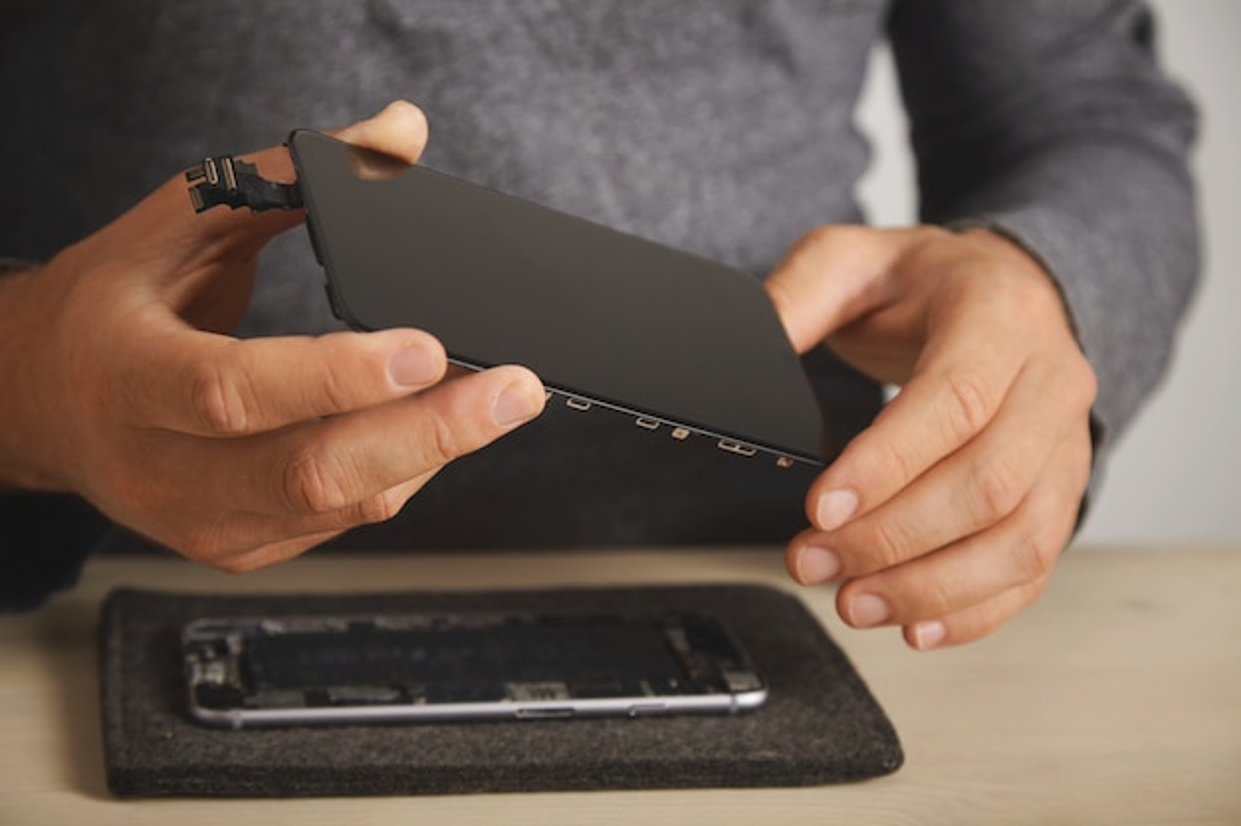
Input: Can you tell how far the silver phone frame is from the camera, in cm? Tell me briefly.
Output: Somewhere near 57.5 cm.
Input: If you measured straight from the screen connector clip located at (238, 187) to the gray felt mat located at (488, 753) with a ruler, what would you get, in cm? Tell me briefly.
Output: ~14.0 cm
Input: What depth does the camera see the gray felt mat at, in cm? Answer in a sentence.
Output: It's roughly 56.1 cm from the lens.
